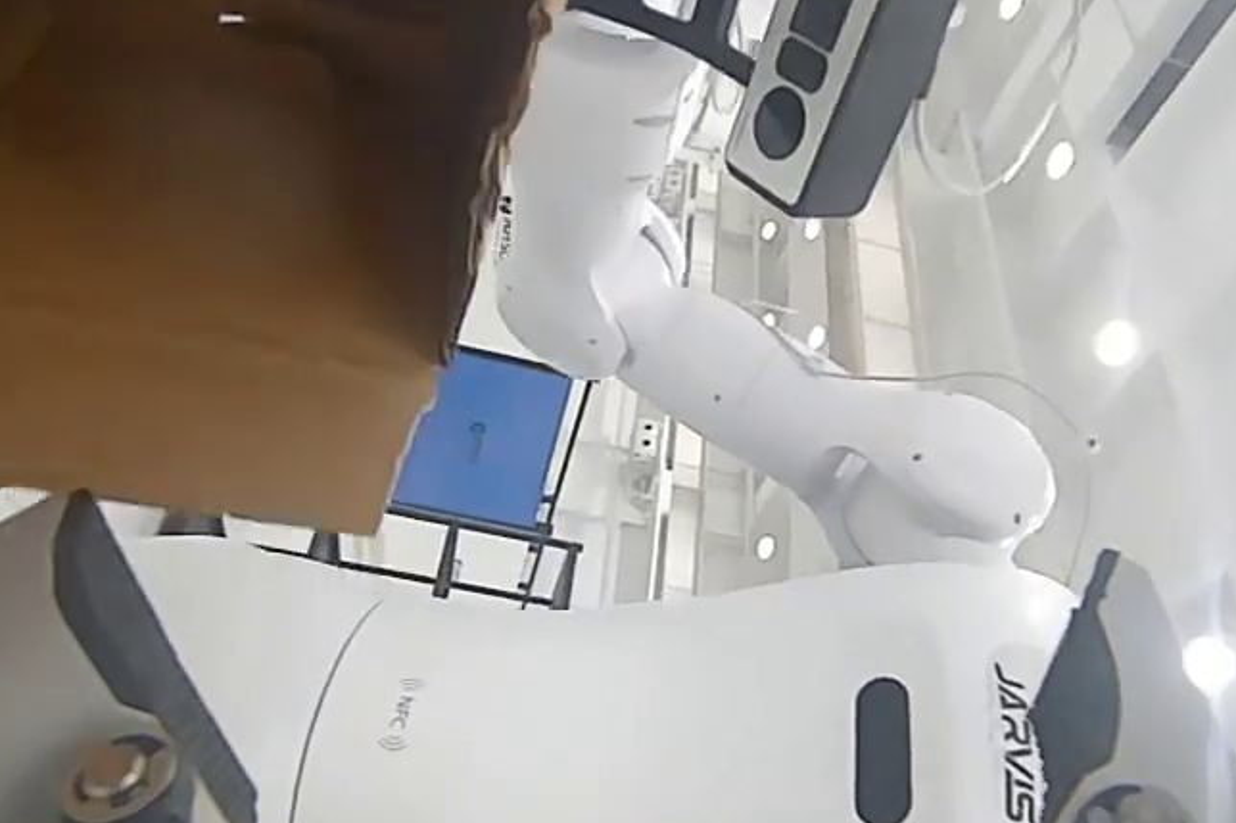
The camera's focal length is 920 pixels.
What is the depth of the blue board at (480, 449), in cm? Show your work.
True size ~ 81.5 cm
Opposite edges: (464, 518), (504, 356)
Apparent size = sqrt((504 - 464)**2 + (518 - 356)**2) = 167 px
Distance = focal length * true size / apparent size = 920 * 81.5 / 167 = 449.0 cm
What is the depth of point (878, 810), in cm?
38.3
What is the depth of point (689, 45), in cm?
28.3
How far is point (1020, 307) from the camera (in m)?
6.029
